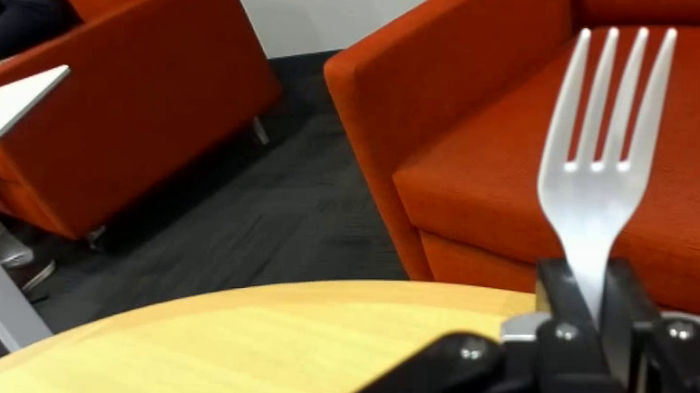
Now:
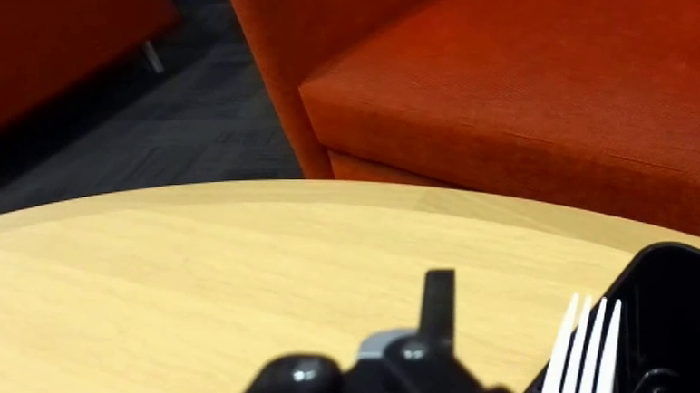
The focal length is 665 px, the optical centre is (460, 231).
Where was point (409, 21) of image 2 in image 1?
[493, 108]
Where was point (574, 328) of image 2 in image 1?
out of view
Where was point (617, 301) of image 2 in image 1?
out of view
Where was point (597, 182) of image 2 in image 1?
[676, 271]
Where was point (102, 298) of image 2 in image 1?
[229, 392]
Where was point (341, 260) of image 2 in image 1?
hidden
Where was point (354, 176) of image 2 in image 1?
[444, 259]
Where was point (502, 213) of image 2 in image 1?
hidden
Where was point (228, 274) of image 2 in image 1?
[336, 373]
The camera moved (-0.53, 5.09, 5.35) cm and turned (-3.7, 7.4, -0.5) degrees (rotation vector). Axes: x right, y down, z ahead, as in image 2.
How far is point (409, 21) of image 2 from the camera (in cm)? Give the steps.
Match in image 1: (493, 108)
Lens distortion: small
Corrected for the turn = (493, 108) rotated by (3.7, -7.4, 0.5) degrees = (408, 63)
Shift in y = 63 − 21 = 42 px
Pixels from centre = 63 − 231 = -168 px
Depth = (focal length × move down − pixels from centre × move ahead) / shift = (665 × 5.09 − (-168) × 5.35) / 42 = (3384.85 − (-898.8)) / 42 = 4283.65 / 42 = 102.0 cm
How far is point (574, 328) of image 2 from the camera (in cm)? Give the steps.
Match in image 1: out of view, so can't triangulate
Estimated depth ≈ 25.0 cm
